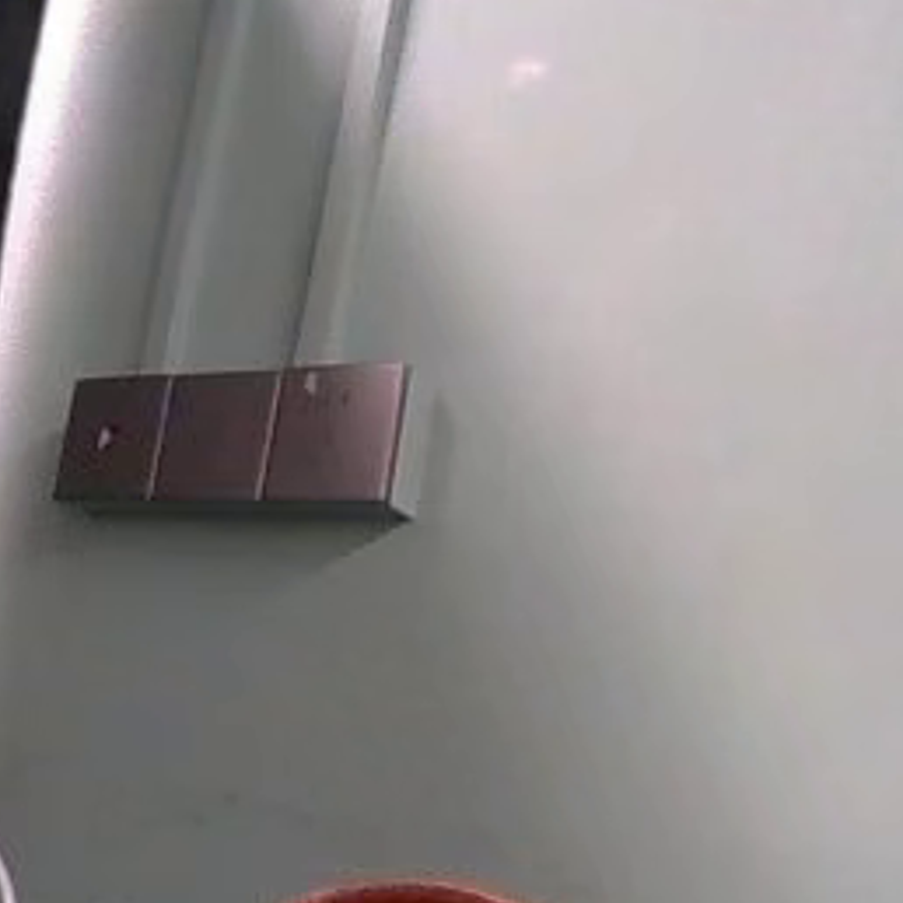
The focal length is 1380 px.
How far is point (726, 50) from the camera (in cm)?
79.1
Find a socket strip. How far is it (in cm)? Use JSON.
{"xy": [243, 439], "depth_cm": 86.1}
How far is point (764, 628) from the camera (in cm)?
70.6
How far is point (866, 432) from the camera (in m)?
0.702
